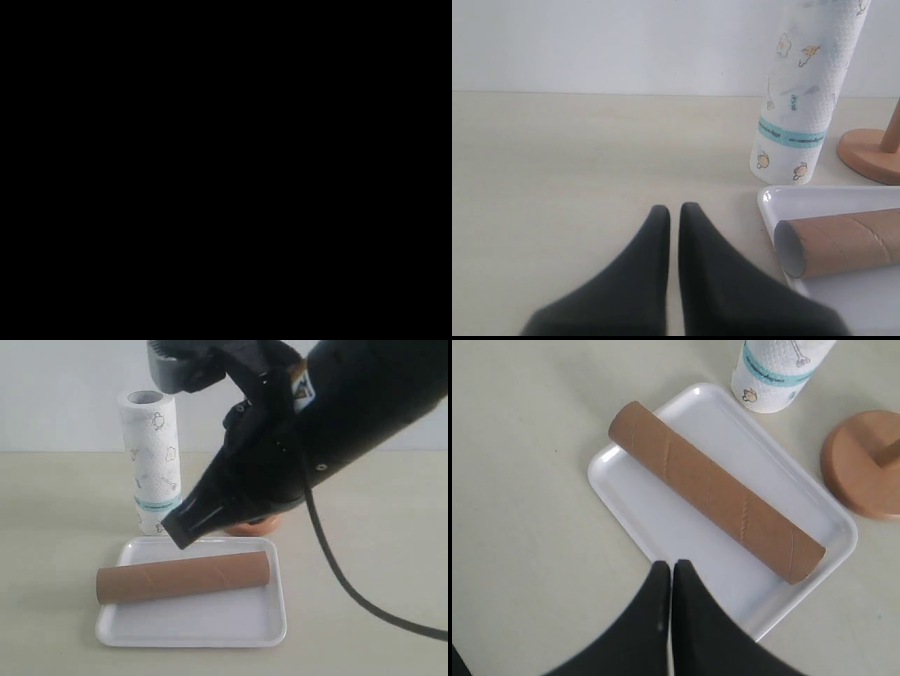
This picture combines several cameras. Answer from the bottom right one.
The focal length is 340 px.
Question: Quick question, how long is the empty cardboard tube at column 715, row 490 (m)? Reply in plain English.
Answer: The estimate for the length of the empty cardboard tube at column 715, row 490 is 0.244 m.

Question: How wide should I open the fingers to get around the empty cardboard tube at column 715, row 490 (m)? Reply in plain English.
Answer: To fit around the empty cardboard tube at column 715, row 490, the fingers should spread 0.048 m.

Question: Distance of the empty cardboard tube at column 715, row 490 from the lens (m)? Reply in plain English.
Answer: Looking through the camera, the empty cardboard tube at column 715, row 490 is about 0.341 m away.

